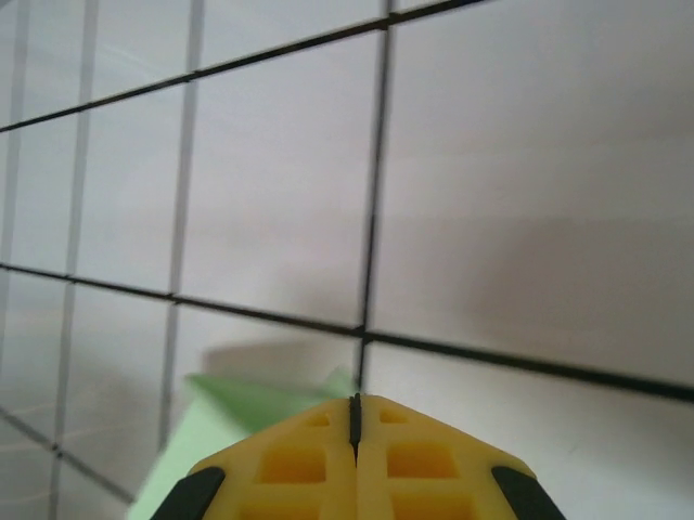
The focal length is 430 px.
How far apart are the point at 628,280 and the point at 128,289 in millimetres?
208

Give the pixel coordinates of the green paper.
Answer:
(233, 406)

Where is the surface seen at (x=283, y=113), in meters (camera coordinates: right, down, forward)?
(-0.023, -0.056, 0.159)

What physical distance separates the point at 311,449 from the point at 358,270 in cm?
7.4

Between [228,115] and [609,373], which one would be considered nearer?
[609,373]

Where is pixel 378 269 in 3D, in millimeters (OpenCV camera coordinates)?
(10, 1, 134)

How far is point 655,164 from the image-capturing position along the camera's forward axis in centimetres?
9.5

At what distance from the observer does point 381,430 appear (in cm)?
7.4

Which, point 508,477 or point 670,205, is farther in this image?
point 670,205

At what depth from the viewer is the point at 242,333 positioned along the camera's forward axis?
0.166m

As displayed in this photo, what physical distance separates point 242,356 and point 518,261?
0.353 feet

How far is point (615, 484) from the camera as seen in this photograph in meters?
0.097

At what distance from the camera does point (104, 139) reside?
0.760ft

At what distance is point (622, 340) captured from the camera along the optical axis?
0.320ft

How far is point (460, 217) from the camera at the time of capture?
4.73 inches

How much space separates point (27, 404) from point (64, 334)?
0.221ft

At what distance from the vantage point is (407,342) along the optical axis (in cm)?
12.7

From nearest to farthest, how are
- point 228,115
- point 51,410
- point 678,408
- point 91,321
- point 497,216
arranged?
point 678,408
point 497,216
point 228,115
point 91,321
point 51,410
